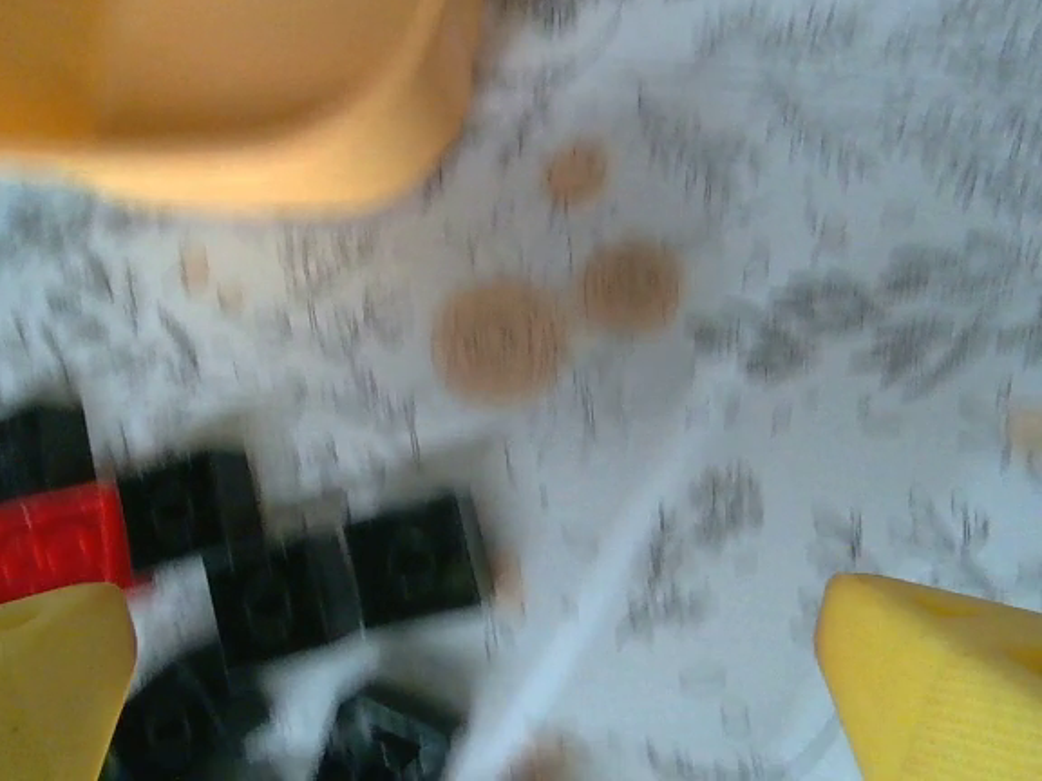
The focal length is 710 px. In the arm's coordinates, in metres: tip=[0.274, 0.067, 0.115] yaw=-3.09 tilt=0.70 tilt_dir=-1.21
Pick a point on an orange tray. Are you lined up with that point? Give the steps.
Orange tray: at (192, 49)
Going straight down, the gripper lands at: (569, 560)
Offset right in the image: about -0.123 m
Offset up in the image: about 0.174 m
Image right, in the arm's axes = (cos(yaw), sin(yaw)) = (cos(-3.09), sin(-3.09)) = (-0.999, -0.052)
Image up, in the arm's axes = (-sin(yaw), cos(yaw)) = (0.052, -0.999)
Move = offset right * image right + offset up * image up = -0.123 * (-0.999, -0.052) + 0.174 * (0.052, -0.999) = (0.132, -0.167) m
Target = tip + move = (0.274, 0.067) + (0.132, -0.167) = (0.406, -0.100) m
Distance to move = sqrt(0.132^2 + (-0.167)^2) = 0.213 m
Lined up (within 0.02 m)? 0.213 >= 0.02, so no
